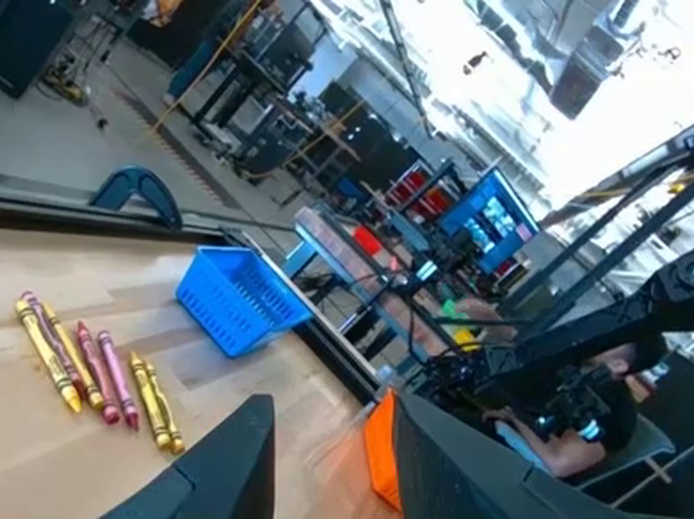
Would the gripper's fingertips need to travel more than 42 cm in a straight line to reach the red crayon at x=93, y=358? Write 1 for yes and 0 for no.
0

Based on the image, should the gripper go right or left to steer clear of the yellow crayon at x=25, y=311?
right

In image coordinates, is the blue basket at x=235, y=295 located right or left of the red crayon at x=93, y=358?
right

